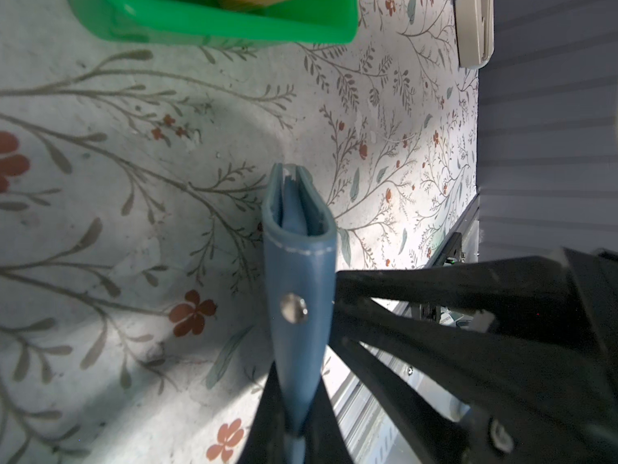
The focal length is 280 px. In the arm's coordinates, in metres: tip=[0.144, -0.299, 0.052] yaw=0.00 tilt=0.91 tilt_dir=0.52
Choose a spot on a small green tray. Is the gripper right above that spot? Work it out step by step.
Small green tray: at (131, 10)
Going straight down, the gripper lands at: (221, 339)
Gap right in the image ≈ -0.047 m
Gap up in the image ≈ 0.090 m
Image right, in the arm's axes = (cos(yaw), sin(yaw)) = (cos(0.00), sin(0.00)) = (1.000, 0.000)
Image up, in the arm's axes = (-sin(yaw), cos(yaw)) = (0.000, 1.000)
Move = gap right × image right + gap up × image up = -0.047 × (1.000, 0.000) + 0.090 × (0.000, 1.000) = (-0.047, 0.090) m
New position = tip + move = (0.144, -0.299) + (-0.047, 0.090) = (0.097, -0.209) m
Length of the move = √((-0.047)² + 0.090²) = 0.102 m
Lined up (within 0.02 m)? 0.102 ≥ 0.02, so no
